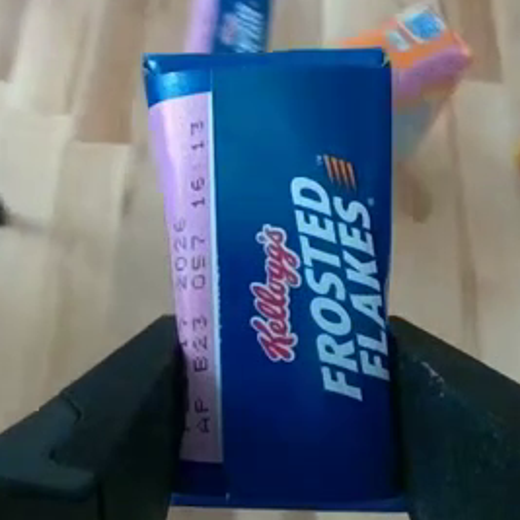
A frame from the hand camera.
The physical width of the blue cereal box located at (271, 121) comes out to 31 millimetres.
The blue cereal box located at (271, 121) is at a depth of 92 millimetres.
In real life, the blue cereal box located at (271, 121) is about 65 millimetres long.
